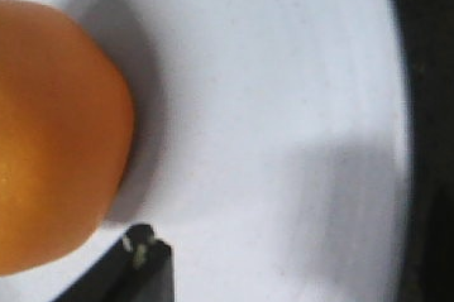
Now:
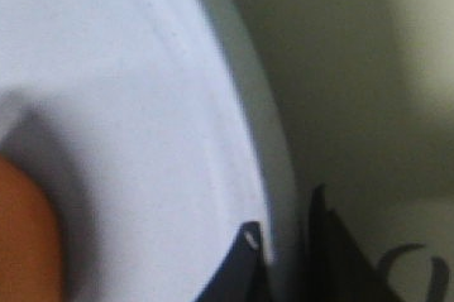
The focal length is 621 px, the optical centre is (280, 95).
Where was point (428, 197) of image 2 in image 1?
out of view
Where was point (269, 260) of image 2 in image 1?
on the gripper
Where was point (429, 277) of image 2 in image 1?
out of view
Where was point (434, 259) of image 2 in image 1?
out of view
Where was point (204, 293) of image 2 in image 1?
on the gripper
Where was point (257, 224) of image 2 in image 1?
on the gripper
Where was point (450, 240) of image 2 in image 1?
out of view
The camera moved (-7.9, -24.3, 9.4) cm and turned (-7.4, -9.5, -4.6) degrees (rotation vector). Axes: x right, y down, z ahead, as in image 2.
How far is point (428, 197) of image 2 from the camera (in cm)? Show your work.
Match in image 1: out of view, so can't triangulate
Estimated depth ≈ 12.4 cm
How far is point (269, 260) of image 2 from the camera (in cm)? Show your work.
Match in image 1: it moves with the camera, so can't triangulate
Estimated depth ≈ 9.6 cm
